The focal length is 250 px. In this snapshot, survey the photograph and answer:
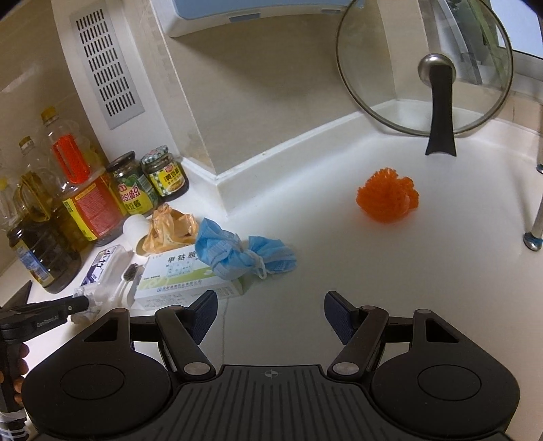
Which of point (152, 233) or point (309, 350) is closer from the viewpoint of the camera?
point (309, 350)

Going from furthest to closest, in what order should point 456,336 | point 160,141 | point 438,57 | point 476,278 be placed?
point 160,141
point 438,57
point 476,278
point 456,336

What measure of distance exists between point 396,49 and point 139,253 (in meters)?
0.643

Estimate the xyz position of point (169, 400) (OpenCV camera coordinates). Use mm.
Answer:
(-22, 37, 45)

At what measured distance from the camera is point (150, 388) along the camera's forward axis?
0.152 ft

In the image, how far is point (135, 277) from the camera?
0.315 meters

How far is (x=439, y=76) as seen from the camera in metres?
0.253

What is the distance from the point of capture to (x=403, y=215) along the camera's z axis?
0.263m

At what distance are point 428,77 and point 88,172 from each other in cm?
58.2

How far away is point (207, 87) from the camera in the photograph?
279 mm

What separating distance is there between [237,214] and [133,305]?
0.190 metres

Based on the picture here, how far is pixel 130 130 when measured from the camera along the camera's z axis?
42.9 cm

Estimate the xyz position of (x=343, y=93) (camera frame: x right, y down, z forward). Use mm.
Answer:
(137, -258, 396)

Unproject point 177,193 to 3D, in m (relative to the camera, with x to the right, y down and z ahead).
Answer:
(-0.178, -0.083, 0.474)

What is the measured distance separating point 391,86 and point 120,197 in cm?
62.5

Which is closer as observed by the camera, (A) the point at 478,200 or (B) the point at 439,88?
(A) the point at 478,200

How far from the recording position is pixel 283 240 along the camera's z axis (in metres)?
0.291

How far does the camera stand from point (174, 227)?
1.016 ft

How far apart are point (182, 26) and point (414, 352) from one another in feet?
1.042

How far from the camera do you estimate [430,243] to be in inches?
8.77

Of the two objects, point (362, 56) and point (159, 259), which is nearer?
point (159, 259)

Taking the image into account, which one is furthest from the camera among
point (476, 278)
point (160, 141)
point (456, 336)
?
point (160, 141)

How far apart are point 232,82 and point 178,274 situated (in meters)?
0.253
